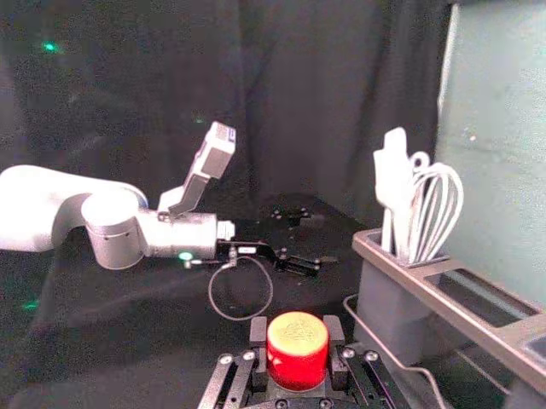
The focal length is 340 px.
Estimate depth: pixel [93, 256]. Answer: 22.1 inches.
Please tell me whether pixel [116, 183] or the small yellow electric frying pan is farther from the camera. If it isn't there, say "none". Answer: none
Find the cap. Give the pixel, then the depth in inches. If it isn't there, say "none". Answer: [298, 351], 4.8 inches
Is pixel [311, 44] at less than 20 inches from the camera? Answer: No.
